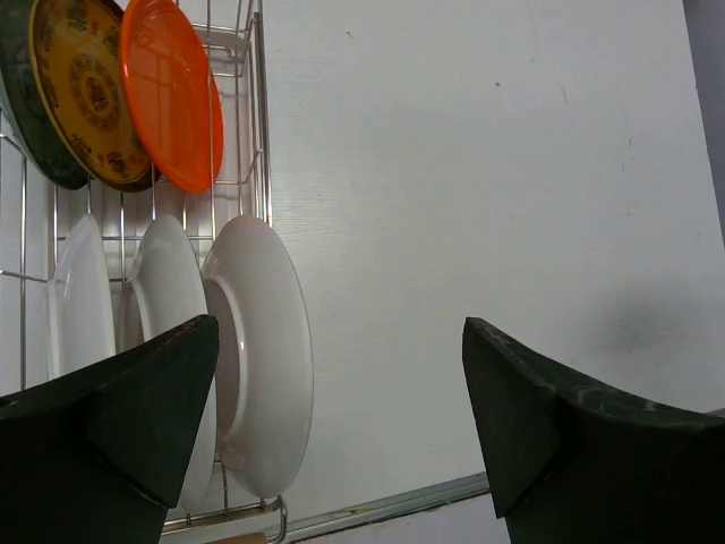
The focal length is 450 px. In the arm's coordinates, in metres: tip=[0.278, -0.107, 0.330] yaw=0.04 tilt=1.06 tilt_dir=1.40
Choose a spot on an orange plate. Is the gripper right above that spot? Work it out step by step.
Orange plate: pixel (164, 61)
Going straight down, the gripper lands at: (279, 330)
Offset right in the image ≈ -0.076 m
Offset up in the image ≈ 0.215 m
Image right, in the arm's axes = (cos(yaw), sin(yaw)) = (cos(0.04), sin(0.04)) = (0.999, 0.040)
Image up, in the arm's axes = (-sin(yaw), cos(yaw)) = (-0.040, 0.999)
Move = offset right · image right + offset up · image up = -0.076 · (0.999, 0.040) + 0.215 · (-0.040, 0.999) = (-0.085, 0.212) m
Target = tip + move = (0.278, -0.107) + (-0.085, 0.212) = (0.193, 0.105) m
Distance to move = √((-0.085)² + 0.212²) = 0.228 m
Lined up (within 0.02 m)? 0.228 ≥ 0.02, so no
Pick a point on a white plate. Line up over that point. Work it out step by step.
White plate: pixel (253, 289)
Going straight down, the gripper lands at: (279, 330)
Offset right in the image ≈ -0.012 m
Offset up in the image ≈ 0.025 m
Image right, in the arm's axes = (cos(yaw), sin(yaw)) = (cos(0.04), sin(0.04)) = (0.999, 0.040)
Image up, in the arm's axes = (-sin(yaw), cos(yaw)) = (-0.040, 0.999)
Move = offset right · image right + offset up · image up = -0.012 · (0.999, 0.040) + 0.025 · (-0.040, 0.999) = (-0.013, 0.024) m
Target = tip + move = (0.278, -0.107) + (-0.013, 0.024) = (0.265, -0.083) m
Distance to move = √((-0.013)² + 0.024²) = 0.027 m
Already lined up (within 0.02 m)? 0.027 ≥ 0.02, so no
